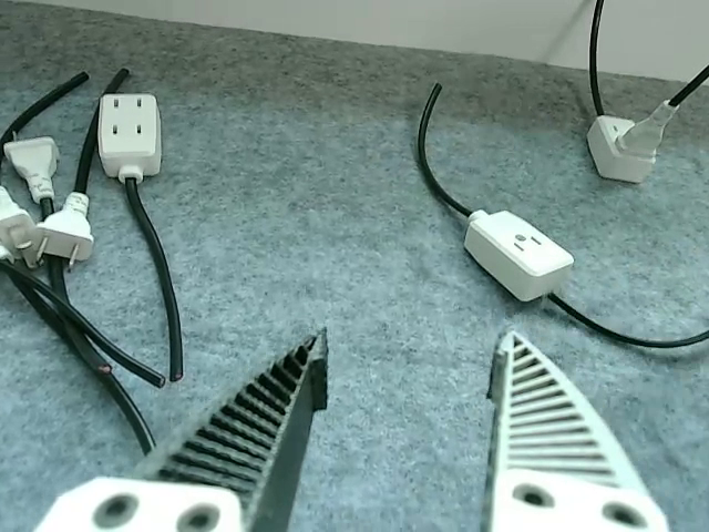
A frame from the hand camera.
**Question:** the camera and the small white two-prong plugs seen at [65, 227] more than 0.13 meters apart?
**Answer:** yes

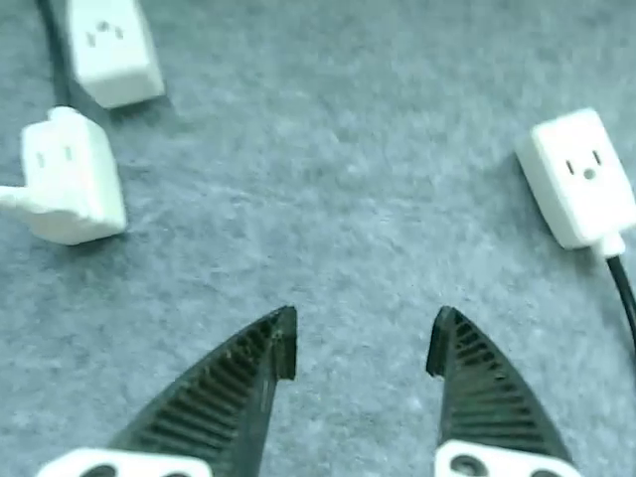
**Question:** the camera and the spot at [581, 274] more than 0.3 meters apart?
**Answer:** no

